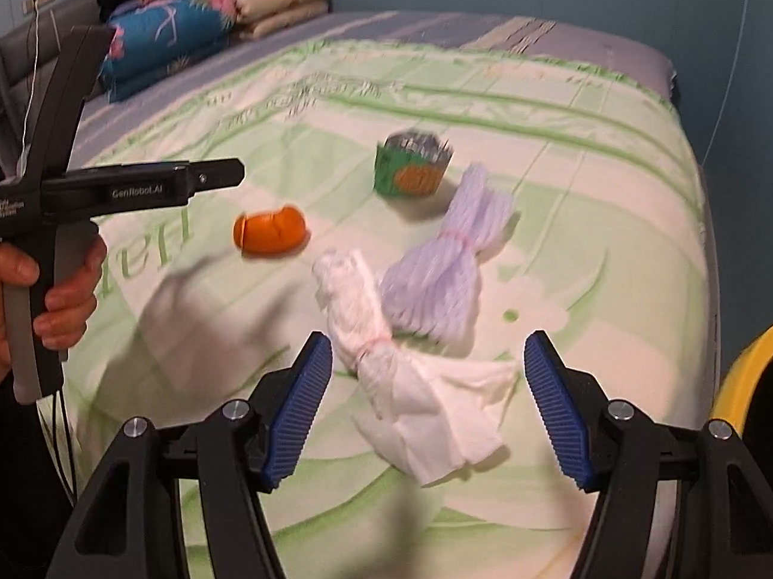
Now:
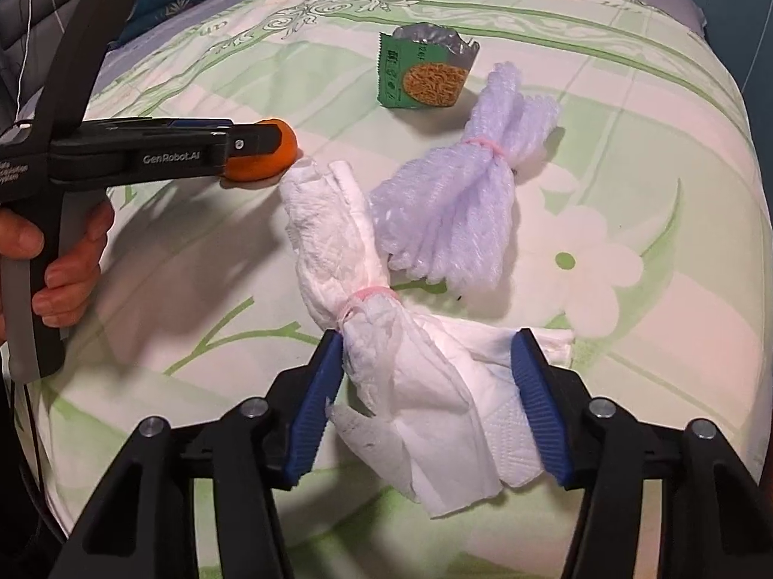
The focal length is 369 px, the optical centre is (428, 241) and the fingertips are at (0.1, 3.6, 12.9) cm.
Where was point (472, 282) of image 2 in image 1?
[448, 335]
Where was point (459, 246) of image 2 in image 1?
[439, 312]
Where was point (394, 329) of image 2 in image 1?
[392, 363]
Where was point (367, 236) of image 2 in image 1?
[375, 303]
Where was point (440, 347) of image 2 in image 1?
[422, 374]
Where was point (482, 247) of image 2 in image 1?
[454, 312]
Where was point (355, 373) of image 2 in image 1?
[369, 391]
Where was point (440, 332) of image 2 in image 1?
[422, 364]
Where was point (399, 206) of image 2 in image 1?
[400, 287]
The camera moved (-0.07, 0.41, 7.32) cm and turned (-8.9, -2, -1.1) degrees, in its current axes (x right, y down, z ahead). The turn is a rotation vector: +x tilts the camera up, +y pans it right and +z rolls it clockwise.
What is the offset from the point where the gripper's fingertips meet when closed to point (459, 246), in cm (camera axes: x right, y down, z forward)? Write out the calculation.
Match in image 1: (439, 312)
Lens distortion: small
Corrected for the turn = (439, 312) rotated by (8.9, 2, 1.1) degrees = (451, 254)
Parallax in x = 451 - 459 = -8 px, too small to triangulate
Depth ≈ 14.3 cm
Right of the camera = (x - centre x) * depth / focal length = (459 - 428) * 14.3 / 369 = 1.2 cm
Down from the camera = (y - centre y) * depth / focal length = (246 - 241) * 14.3 / 369 = 0.2 cm
From the fingertips = (right, down, depth) - fingertips = (1.2, 0.2, 14.3) - (0.1, 3.6, 12.9) = (1.1, -3.4, 1.4) cm
Would closing now pinch that exact spot? no
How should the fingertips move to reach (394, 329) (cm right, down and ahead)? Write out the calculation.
Match in image 1: (392, 363)
Lens distortion: too large to triangulate
Depth ≈ 11.0 cm
Right of the camera = (x - centre x) * depth / focal length = (394 - 428) * 11.0 / 369 = -1.0 cm
Down from the camera = (y - centre y) * depth / focal length = (329 - 241) * 11.0 / 369 = 2.6 cm
From the fingertips = (right, down, depth) - fingertips = (-1.0, 2.6, 11.0) - (0.1, 3.6, 12.9) = (-1.1, -1.0, -1.9) cm
Would closing now pinch that exact spot? maybe
